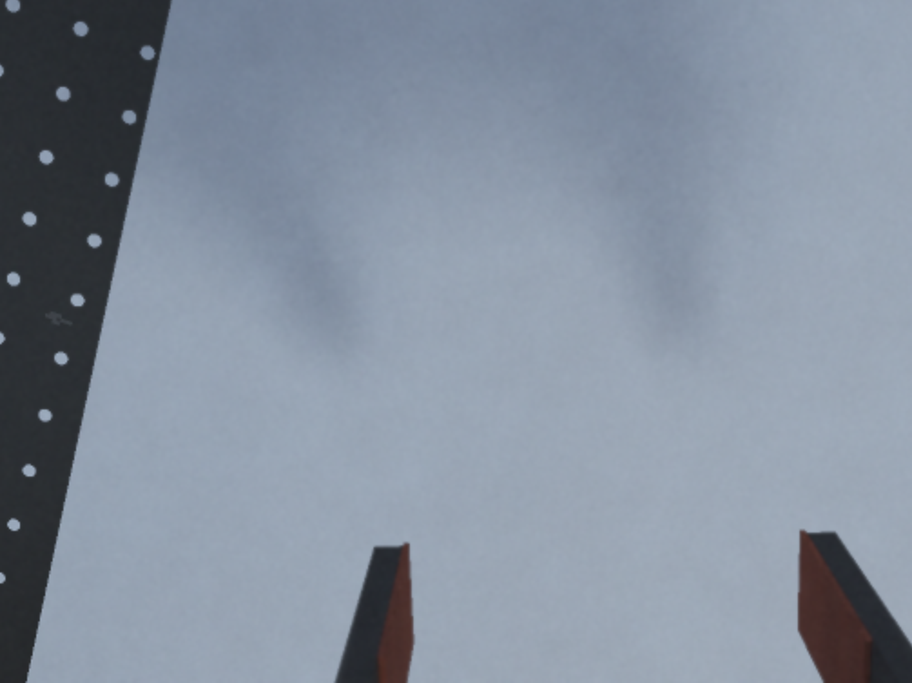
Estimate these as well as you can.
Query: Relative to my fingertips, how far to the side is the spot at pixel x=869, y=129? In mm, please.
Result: Best guess: 49 mm right.
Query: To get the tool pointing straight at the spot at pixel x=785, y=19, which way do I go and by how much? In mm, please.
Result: Move 33 mm right and 77 mm up.
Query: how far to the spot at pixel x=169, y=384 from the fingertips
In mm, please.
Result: That's about 89 mm.
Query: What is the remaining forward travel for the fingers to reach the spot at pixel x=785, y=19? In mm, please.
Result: Around 47 mm forward.
